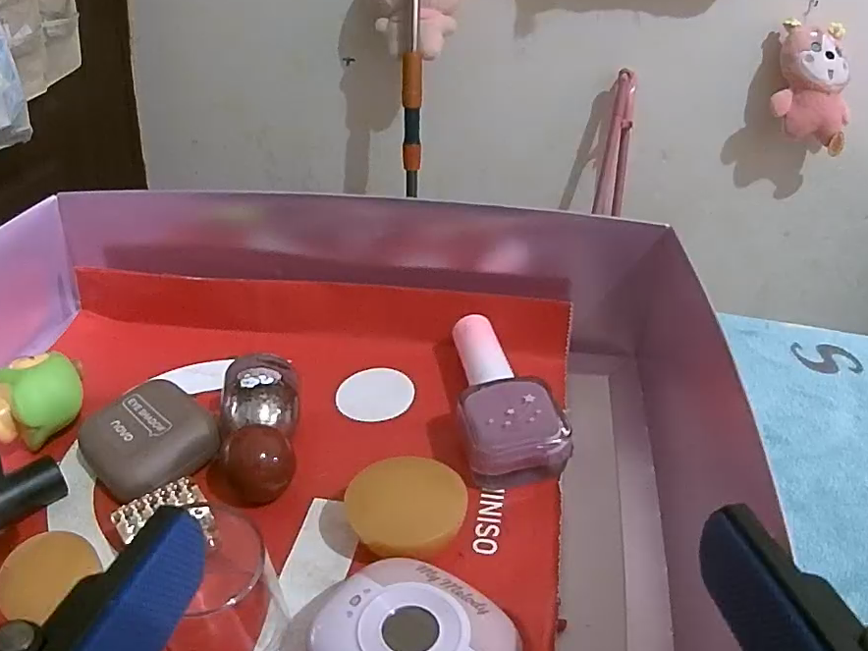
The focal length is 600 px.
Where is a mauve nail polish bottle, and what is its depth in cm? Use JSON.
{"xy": [511, 420], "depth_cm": 20.1}
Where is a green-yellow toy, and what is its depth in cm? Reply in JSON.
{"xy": [36, 394], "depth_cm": 19.3}
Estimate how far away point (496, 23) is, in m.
0.999
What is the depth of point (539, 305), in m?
0.249
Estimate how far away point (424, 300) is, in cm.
25.7
